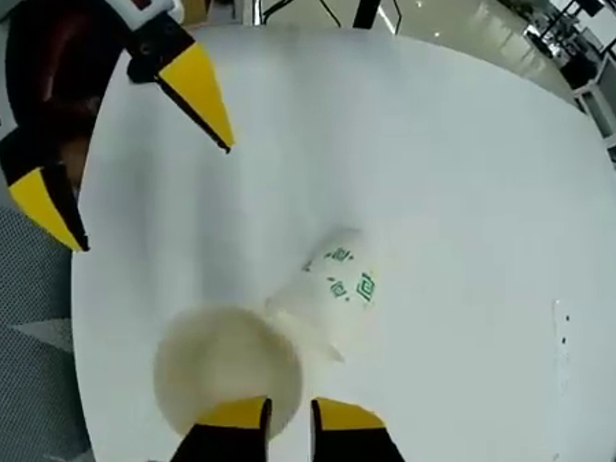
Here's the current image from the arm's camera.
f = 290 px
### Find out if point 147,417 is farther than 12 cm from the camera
yes

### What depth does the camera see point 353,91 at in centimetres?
32.1

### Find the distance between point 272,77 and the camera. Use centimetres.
31.2

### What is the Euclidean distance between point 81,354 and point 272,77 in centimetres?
36.9

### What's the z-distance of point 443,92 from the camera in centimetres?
35.1

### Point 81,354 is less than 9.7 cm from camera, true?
no

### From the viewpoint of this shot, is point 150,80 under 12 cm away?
no

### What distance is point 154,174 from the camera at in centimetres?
25.6

